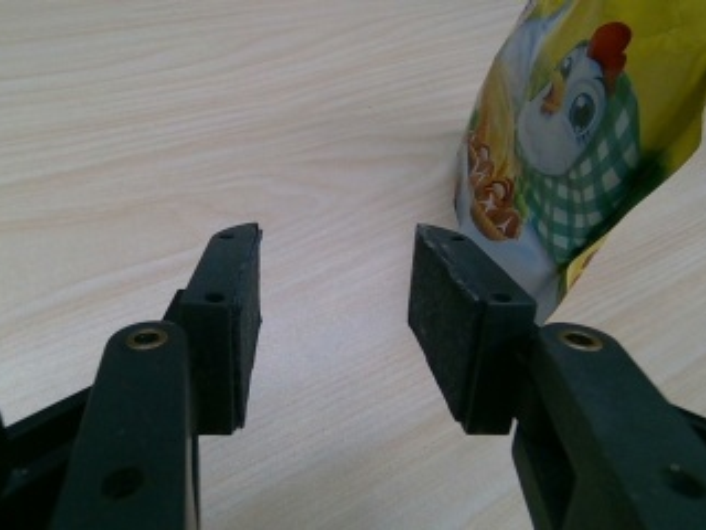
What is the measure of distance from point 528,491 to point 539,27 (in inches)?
5.46

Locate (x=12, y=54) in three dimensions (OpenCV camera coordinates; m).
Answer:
(-0.178, -0.110, 0.232)

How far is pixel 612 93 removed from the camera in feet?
0.386

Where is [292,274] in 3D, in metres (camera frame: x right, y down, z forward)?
(-0.023, 0.004, 0.179)

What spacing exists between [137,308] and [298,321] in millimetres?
56

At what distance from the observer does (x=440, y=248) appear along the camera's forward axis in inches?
3.96

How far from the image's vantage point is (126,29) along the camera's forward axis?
266mm

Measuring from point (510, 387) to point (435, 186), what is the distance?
0.154 m

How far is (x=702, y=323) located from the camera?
205mm

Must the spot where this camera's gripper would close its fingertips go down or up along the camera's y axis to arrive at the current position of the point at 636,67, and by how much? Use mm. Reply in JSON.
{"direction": "up", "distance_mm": 45}

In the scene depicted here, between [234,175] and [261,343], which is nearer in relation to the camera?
[261,343]

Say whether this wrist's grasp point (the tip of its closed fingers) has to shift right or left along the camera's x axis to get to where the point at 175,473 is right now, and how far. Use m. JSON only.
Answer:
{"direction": "left", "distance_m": 0.018}

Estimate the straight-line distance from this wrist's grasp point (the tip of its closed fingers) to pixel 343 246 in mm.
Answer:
82

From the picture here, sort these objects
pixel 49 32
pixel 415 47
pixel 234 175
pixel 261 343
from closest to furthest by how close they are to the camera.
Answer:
pixel 261 343 < pixel 234 175 < pixel 49 32 < pixel 415 47

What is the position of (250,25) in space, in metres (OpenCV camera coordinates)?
(-0.064, -0.149, 0.293)

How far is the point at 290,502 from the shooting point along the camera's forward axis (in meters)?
0.131

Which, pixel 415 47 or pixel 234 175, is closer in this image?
pixel 234 175

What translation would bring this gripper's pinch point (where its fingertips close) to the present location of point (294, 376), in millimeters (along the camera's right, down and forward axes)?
(-18, 34, 42)

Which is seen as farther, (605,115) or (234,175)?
(234,175)

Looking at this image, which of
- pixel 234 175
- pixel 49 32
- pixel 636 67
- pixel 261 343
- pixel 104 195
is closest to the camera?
pixel 636 67

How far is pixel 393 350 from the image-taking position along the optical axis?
16.8cm

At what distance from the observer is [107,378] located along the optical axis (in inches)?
2.44

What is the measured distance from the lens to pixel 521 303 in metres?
0.081

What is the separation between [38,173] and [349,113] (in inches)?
5.89

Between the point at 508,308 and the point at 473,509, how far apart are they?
89 millimetres

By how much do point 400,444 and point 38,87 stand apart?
0.231 metres

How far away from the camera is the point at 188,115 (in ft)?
0.744
